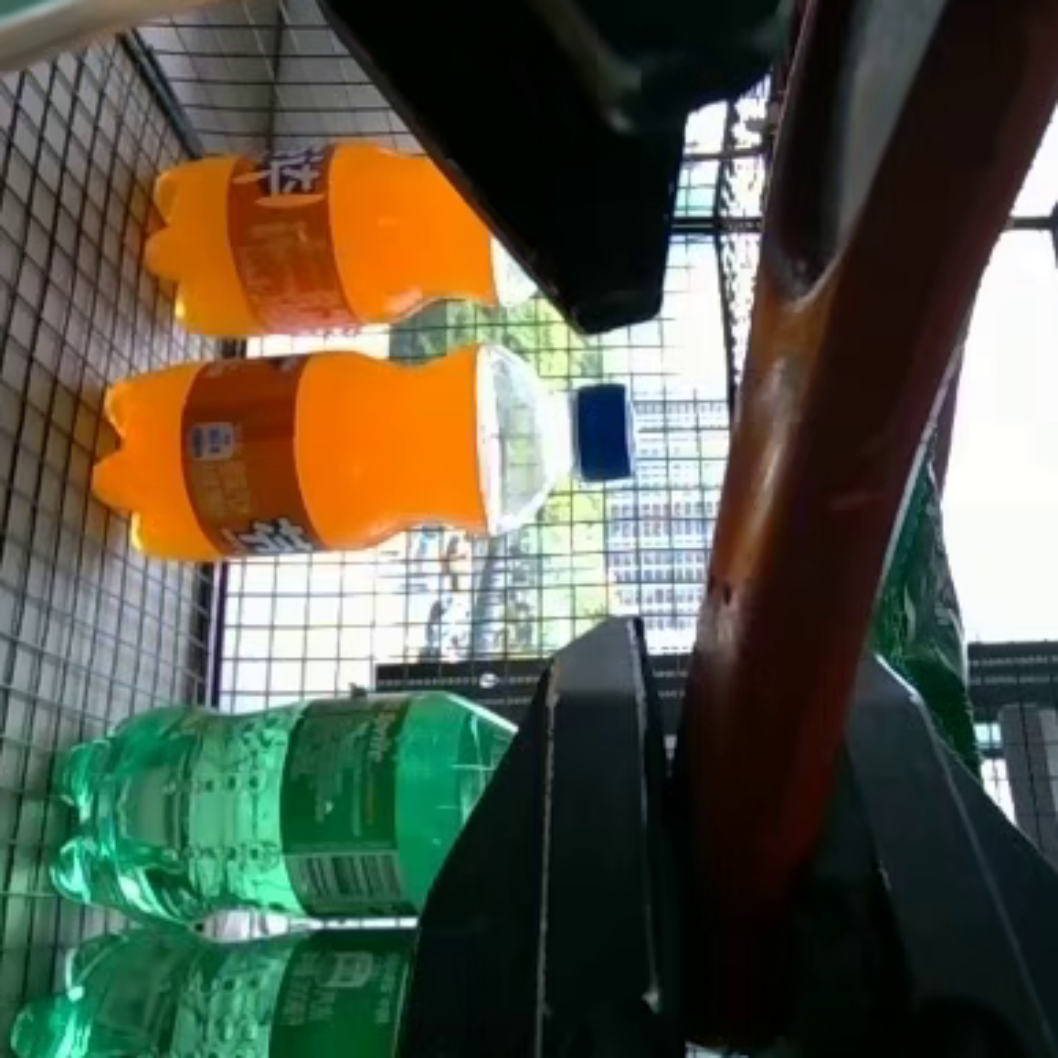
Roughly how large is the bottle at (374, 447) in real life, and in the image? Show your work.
Actual span ≈ 16.1 cm
Edges: (95, 470), (631, 427)
Span in the image = √((631 − 95)² + (470 − 427)²) = 538 px
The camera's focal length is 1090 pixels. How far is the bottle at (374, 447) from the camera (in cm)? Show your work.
Depth = focal length × actual span ÷ span in the image = 1090 × 16.1 ÷ 538 = 32.6 cm
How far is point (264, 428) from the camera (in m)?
0.311
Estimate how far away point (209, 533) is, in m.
0.325
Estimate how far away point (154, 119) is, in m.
0.374
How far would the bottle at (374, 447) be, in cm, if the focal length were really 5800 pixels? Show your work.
Depth = focal length × actual span ÷ span in the image = 5800 × 16.1 ÷ 538 = 173.6 cm
